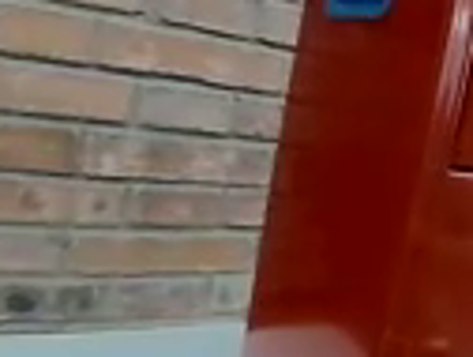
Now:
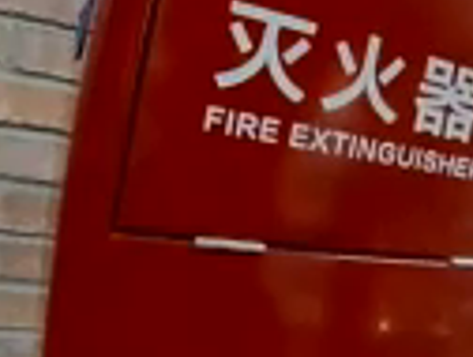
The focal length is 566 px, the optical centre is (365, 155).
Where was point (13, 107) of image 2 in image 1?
[158, 57]
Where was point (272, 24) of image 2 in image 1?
out of view
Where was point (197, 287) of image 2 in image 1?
out of view
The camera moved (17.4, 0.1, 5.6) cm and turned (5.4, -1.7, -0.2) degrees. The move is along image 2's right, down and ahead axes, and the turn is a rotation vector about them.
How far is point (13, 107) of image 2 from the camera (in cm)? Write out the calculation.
Match in image 1: (158, 57)
Lens distortion: too large to triangulate
Depth ≈ 57.0 cm
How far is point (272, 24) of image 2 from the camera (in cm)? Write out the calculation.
Match in image 1: out of view, so can't triangulate
Depth ≈ 27.5 cm
